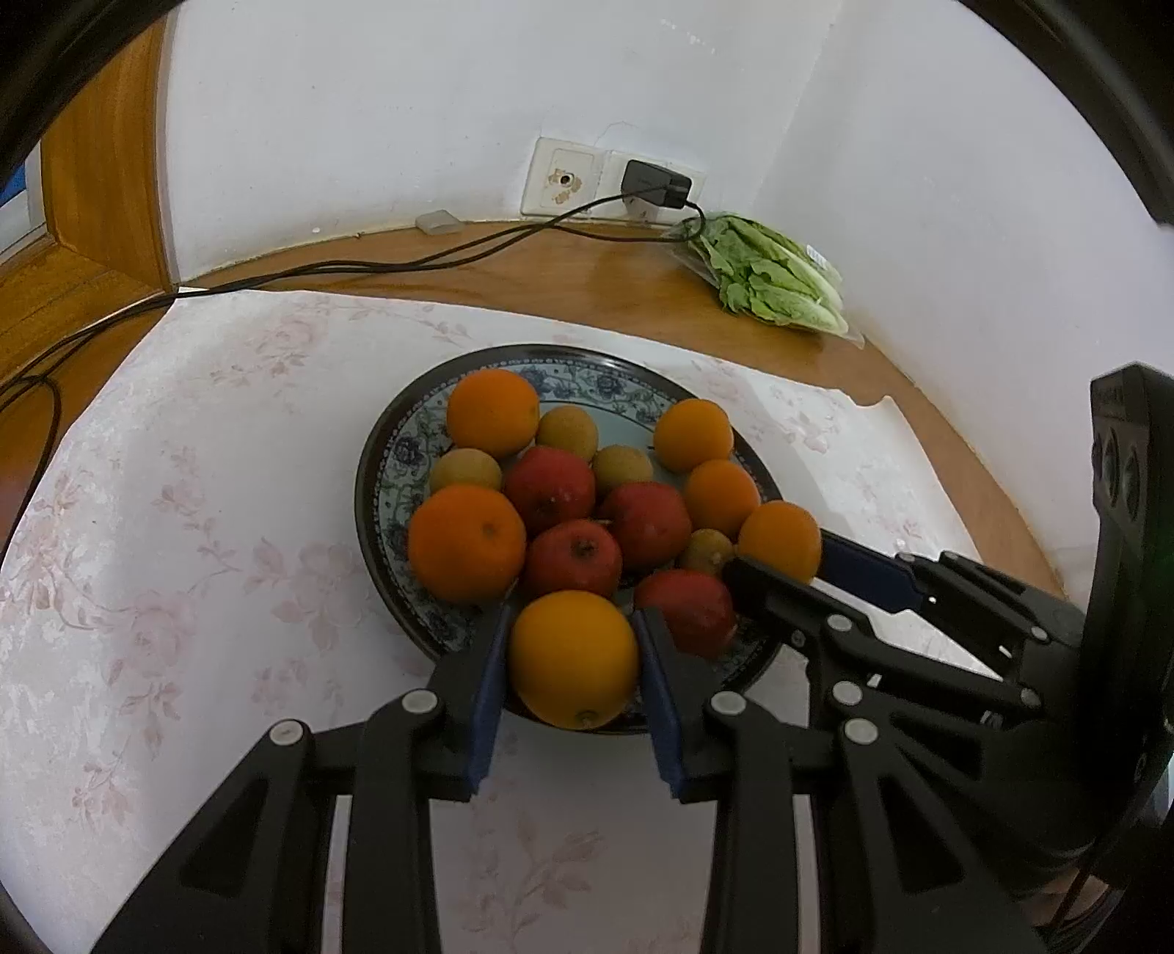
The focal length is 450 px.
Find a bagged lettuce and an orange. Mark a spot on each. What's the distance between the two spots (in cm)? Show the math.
Bagged lettuce: pixel (776, 279), depth ≈ 37.4 cm
Orange: pixel (467, 534), depth ≈ 12.0 cm
Gap across the image ≈ 32.8 cm
Depth gap = 37.4 - 12.0 = 25.4 cm
Straight-line distance = sqrt(gap across the image^2 + depth gap^2) = sqrt(32.8^2 + 25.4^2) = 41.5 cm
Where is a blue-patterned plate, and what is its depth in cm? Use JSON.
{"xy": [625, 395], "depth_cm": 22.1}
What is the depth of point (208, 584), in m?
0.117
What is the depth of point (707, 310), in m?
0.366
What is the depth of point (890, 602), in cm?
12.9
